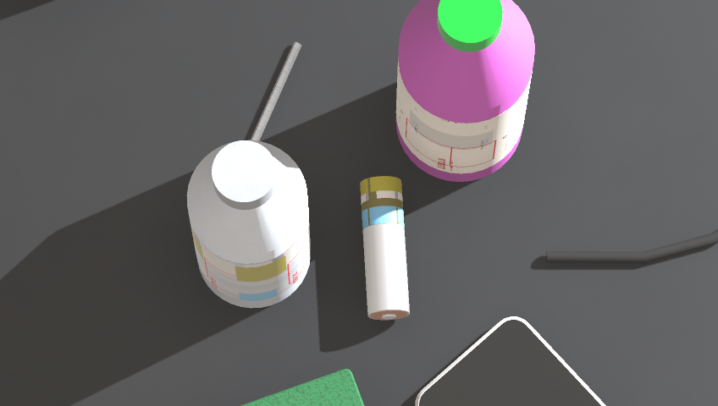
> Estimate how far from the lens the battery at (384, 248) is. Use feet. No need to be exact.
5 feet.
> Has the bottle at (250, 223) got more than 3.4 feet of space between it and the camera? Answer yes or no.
Yes.
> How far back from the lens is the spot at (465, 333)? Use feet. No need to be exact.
5 feet.
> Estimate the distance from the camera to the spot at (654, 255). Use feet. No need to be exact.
5 feet.
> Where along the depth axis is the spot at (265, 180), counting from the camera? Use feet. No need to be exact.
5 feet.
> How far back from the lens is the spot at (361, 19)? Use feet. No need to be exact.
5 feet.
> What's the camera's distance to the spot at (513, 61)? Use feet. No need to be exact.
5 feet.
